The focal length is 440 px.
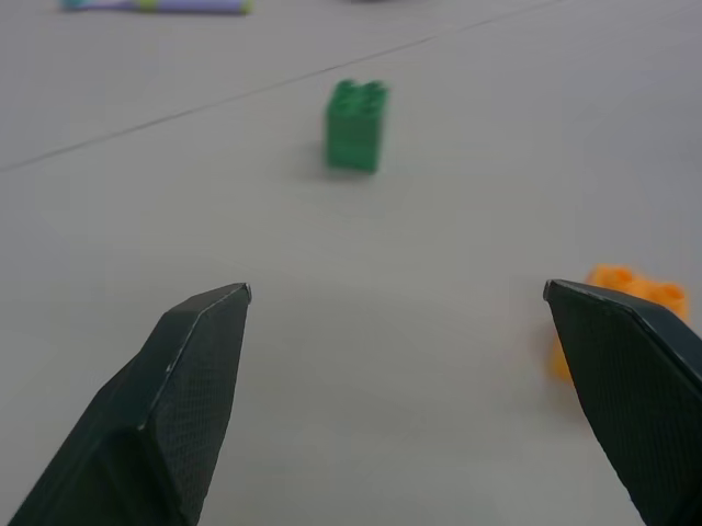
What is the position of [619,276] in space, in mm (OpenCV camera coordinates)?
(99, 4, 158)

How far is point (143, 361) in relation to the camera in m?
0.064

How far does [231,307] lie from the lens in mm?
90

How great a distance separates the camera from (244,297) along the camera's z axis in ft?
0.319

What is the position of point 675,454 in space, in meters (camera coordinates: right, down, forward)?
(0.047, 0.028, 0.062)

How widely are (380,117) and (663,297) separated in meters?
0.148

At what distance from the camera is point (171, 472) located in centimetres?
6.0

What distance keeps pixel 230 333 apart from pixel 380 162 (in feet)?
0.583

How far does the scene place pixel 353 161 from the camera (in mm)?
240

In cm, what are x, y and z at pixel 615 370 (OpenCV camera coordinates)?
(4.6, 1.9, 7.5)

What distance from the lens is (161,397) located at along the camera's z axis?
0.059m

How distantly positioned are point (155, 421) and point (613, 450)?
0.247 feet

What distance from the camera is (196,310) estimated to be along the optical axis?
7.4 centimetres

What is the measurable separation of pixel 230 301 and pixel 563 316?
2.80 inches

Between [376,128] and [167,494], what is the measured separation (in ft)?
0.651

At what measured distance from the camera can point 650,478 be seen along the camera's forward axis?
6.6 centimetres

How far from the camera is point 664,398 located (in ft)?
0.210
